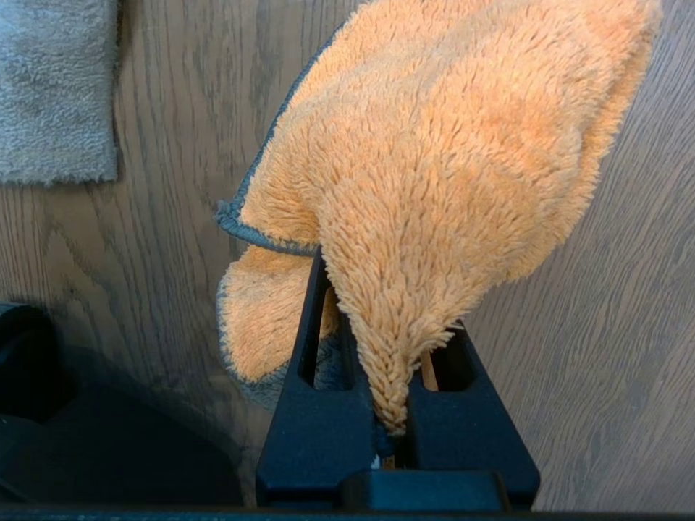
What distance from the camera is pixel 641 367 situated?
1.554ft

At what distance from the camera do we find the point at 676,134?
37.4 centimetres

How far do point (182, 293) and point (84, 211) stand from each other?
0.120 meters

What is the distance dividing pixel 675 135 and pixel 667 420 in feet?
1.019

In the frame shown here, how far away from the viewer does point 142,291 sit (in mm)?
463

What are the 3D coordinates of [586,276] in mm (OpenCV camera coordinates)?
(219, 15, 428)

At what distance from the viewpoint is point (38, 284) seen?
46.5cm

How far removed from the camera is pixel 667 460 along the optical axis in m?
0.526

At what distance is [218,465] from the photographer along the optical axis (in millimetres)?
485

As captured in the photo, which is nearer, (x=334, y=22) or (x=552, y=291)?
(x=334, y=22)

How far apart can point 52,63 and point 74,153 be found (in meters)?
0.074

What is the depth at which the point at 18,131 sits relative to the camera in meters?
0.382

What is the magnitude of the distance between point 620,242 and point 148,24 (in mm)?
437

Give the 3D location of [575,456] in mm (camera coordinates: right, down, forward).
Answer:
(259, 222, 527)

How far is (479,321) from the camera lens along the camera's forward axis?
0.451 m

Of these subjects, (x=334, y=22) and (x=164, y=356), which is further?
(x=164, y=356)

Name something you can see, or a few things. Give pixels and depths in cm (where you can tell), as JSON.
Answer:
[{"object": "orange fuzzy cloth", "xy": [447, 159]}, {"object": "bare floor", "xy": [664, 326], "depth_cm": 45.2}]

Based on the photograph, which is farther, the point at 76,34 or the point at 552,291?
the point at 552,291
